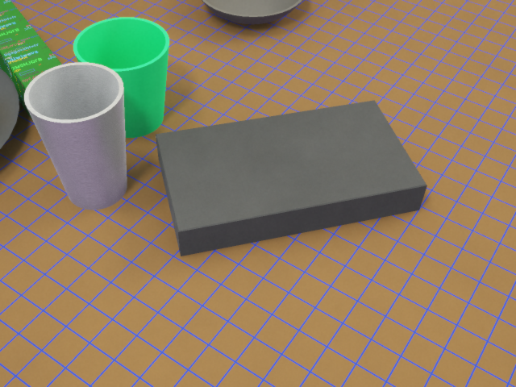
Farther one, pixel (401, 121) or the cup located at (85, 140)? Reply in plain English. Pixel (401, 121), by depth.
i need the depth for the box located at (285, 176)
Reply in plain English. About 49.0 cm.
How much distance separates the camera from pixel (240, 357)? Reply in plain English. The depth is 41.7 cm.
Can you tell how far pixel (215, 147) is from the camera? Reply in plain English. About 51.0 cm.
